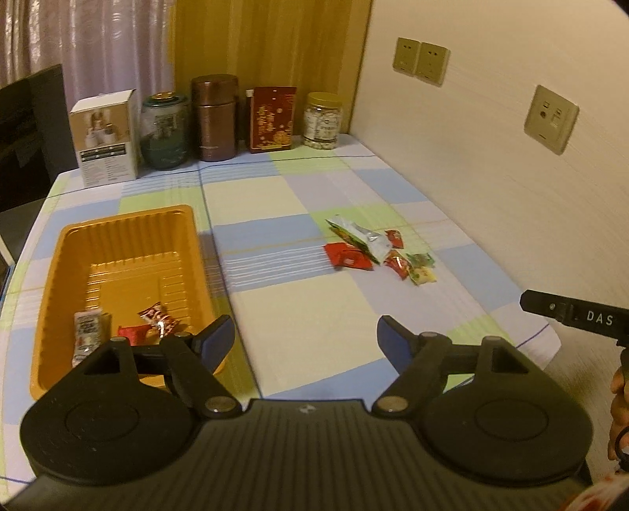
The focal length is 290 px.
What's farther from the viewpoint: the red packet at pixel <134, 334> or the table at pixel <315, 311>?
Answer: table
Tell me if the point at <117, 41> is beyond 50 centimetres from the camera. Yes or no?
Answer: yes
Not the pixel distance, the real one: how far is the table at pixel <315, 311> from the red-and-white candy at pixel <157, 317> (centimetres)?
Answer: 19.7
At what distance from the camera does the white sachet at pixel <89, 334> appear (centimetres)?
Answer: 26.3
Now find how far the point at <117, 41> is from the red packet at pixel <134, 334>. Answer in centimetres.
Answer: 145.7
